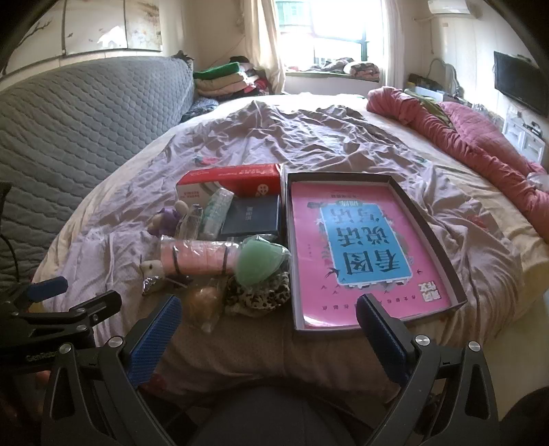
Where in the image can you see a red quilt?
(480, 151)

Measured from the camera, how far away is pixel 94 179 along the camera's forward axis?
0.529 metres

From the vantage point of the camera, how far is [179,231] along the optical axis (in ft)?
0.824

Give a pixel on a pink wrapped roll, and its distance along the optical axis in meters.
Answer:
(201, 257), 0.216 meters

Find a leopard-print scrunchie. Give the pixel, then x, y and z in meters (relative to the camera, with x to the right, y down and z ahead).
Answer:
(257, 297), at (-0.013, 0.062, 0.203)

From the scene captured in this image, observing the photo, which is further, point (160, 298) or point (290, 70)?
point (290, 70)

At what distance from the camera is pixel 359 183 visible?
39.0 centimetres

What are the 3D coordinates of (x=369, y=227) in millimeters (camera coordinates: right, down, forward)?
(155, -11, 309)

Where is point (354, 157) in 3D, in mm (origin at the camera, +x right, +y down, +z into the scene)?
(204, -187, 462)

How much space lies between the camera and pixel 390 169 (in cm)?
45.5

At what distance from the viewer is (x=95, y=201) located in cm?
44.9

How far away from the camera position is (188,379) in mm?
193

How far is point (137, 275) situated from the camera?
0.884ft

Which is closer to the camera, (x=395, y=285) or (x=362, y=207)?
(x=395, y=285)

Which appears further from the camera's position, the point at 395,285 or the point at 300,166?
the point at 300,166

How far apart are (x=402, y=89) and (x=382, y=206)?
10.158ft

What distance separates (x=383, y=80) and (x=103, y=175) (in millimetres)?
3279

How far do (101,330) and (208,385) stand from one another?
0.168 m

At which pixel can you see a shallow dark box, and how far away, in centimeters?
(430, 241), 25.5 centimeters

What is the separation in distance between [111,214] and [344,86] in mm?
3073

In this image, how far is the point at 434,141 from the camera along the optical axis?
650 millimetres

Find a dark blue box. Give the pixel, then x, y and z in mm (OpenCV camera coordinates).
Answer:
(252, 214), at (-23, -25, 272)
